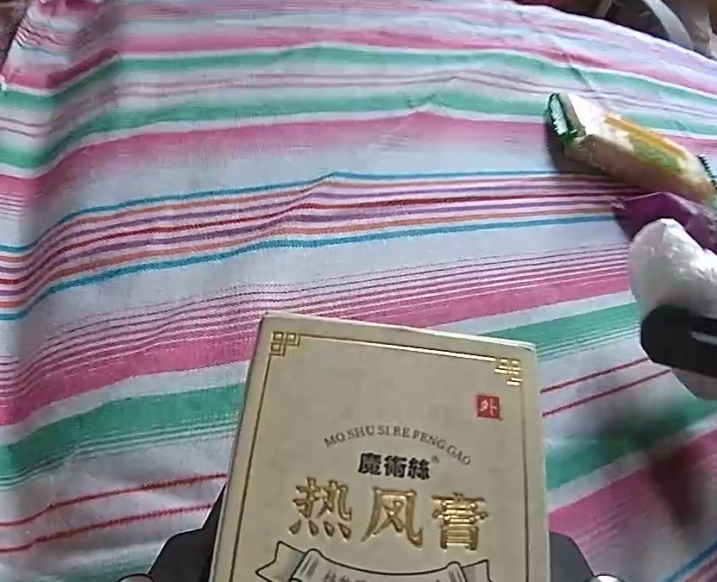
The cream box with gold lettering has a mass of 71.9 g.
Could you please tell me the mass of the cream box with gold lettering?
The cream box with gold lettering has a mass of 71.9 g.
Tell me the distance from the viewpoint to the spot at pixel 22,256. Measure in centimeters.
Around 16.9 cm.
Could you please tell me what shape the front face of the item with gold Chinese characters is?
Rectangular
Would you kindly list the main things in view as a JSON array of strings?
["cream box with gold lettering", "striped cloth", "yellow and green packet", "purple item", "white item with a black band"]
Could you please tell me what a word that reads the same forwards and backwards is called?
A palindrome
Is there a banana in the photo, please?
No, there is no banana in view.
